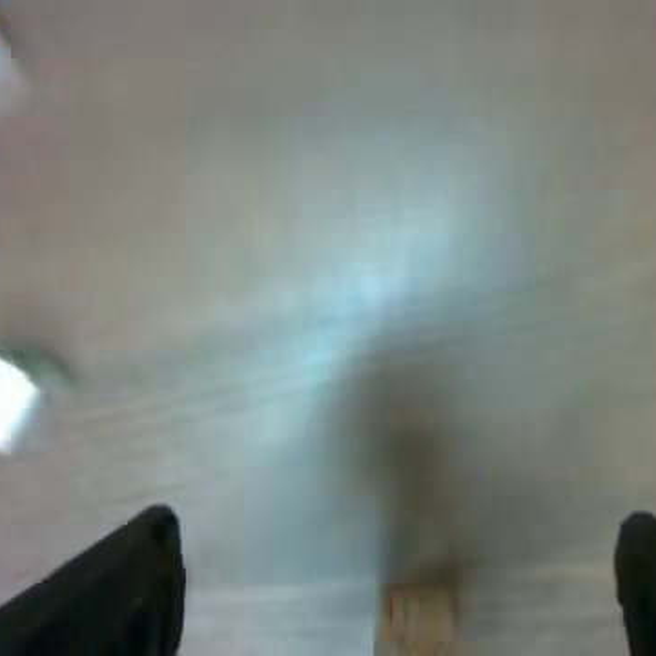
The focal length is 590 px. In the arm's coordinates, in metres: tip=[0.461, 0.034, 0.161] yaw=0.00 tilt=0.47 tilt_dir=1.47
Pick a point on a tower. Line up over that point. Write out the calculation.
Tower: pixel (420, 618)
Going straight down, the gripper lands at: (396, 417)
Offset right in the picture: about 0.009 m
Offset up in the picture: about -0.076 m
Picture right, in the arm's axes = (cos(yaw), sin(yaw)) = (cos(0.00), sin(0.00)) = (1.000, 0.000)
Picture up, in the arm's axes = (-sin(yaw), cos(yaw)) = (0.000, 1.000)
Move = offset right * picture right + offset up * picture up = 0.009 * (1.000, 0.000) + (-0.076) * (0.000, 1.000) = (0.009, -0.076) m
Target = tip + move = (0.461, 0.034) + (0.009, -0.076) = (0.470, -0.042) m
Length of the move = sqrt(0.009^2 + (-0.076)^2) = 0.077 m
Lined up before the move (within 0.02 m)? 0.077 >= 0.02, so no
